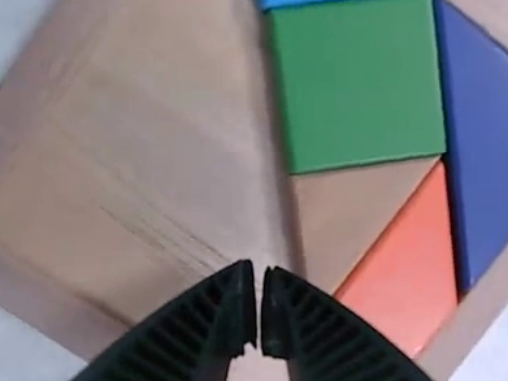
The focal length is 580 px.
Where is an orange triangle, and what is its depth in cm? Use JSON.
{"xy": [412, 273], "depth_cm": 13.2}
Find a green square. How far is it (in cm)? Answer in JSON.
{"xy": [359, 79], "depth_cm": 12.7}
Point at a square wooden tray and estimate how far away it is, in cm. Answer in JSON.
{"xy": [113, 163], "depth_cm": 13.3}
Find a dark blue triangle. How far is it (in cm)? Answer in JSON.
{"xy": [504, 150], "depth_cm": 13.0}
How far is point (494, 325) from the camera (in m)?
0.144
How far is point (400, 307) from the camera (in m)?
0.133
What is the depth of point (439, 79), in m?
0.129
